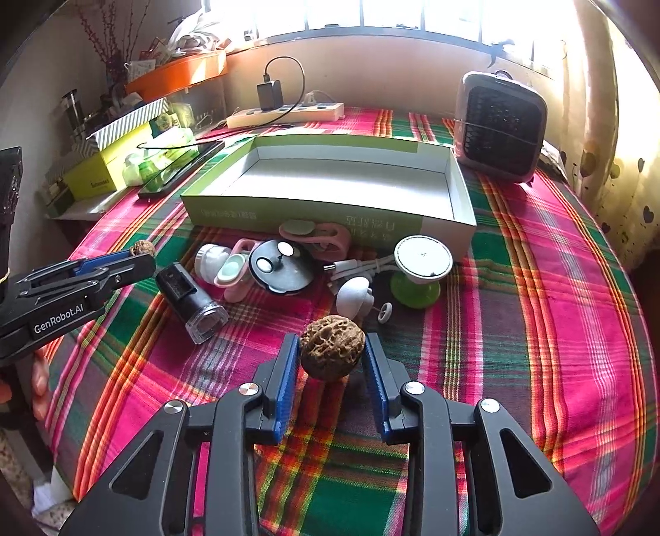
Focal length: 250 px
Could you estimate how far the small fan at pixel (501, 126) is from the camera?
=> About 8.0in from the camera.
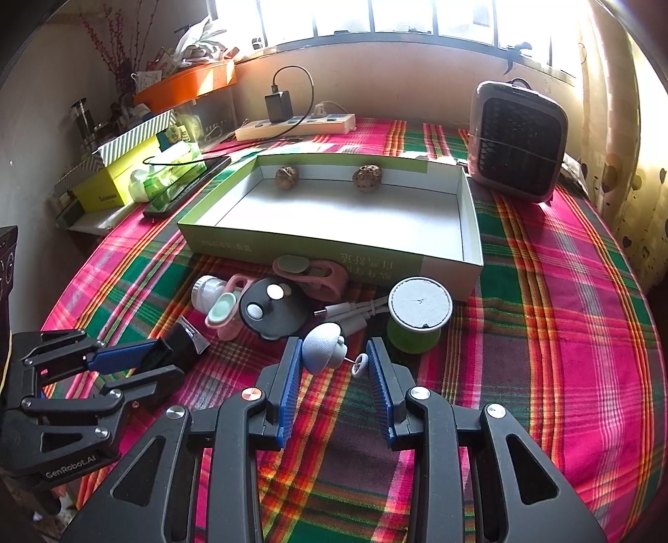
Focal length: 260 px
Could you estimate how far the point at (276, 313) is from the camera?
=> About 5.9in from the camera.
